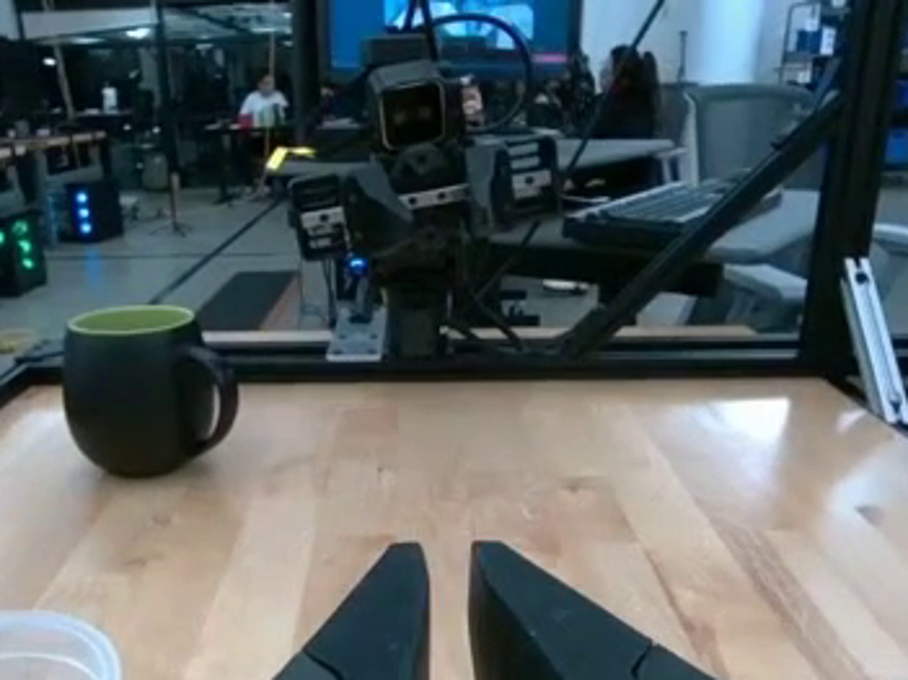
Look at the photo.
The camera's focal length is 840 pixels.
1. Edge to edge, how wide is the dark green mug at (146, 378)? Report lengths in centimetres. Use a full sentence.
The breadth of the dark green mug at (146, 378) is about 11.6 centimetres.
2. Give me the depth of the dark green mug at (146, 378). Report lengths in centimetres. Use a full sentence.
The dark green mug at (146, 378) has a depth from the camera of 54.9 centimetres.
